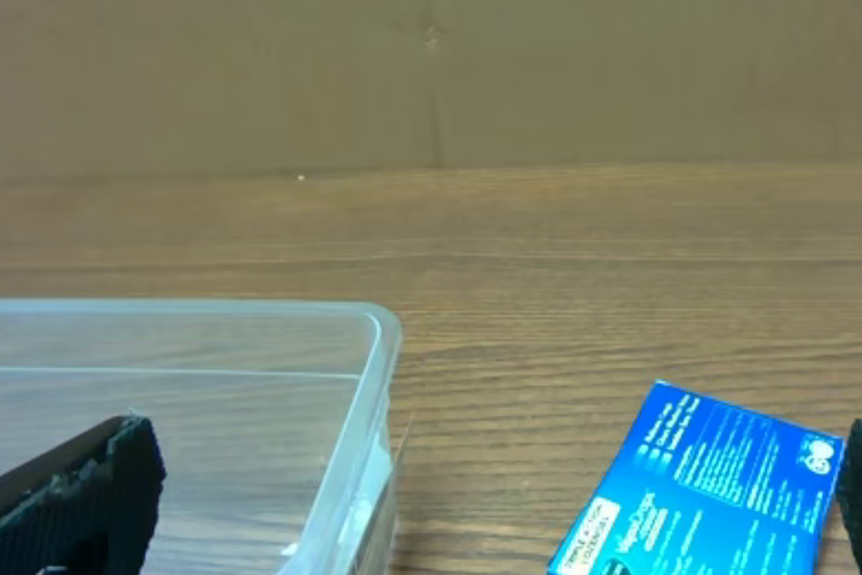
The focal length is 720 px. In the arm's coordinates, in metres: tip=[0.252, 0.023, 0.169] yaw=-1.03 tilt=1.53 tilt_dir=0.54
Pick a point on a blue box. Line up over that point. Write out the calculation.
Blue box: pixel (699, 525)
Going straight down, the gripper lands: below the picture
Error right in the picture: about 0.066 m
Error up in the picture: about 0.108 m
Picture right, in the arm's axes = (cos(yaw), sin(yaw)) = (cos(-1.03), sin(-1.03)) = (0.515, -0.857)
Picture up, in the arm's axes = (-sin(yaw), cos(yaw)) = (0.857, 0.515)
Move = error right * picture right + error up * picture up = 0.066 * (0.515, -0.857) + 0.108 * (0.857, 0.515) = (0.127, -0.001) m
Target = tip + move = (0.252, 0.023) + (0.127, -0.001) = (0.379, 0.022) m
Distance to move = sqrt(0.127^2 + (-0.001)^2) = 0.127 m
Lined up before the move (within 0.02 m)? 0.127 >= 0.02, so no
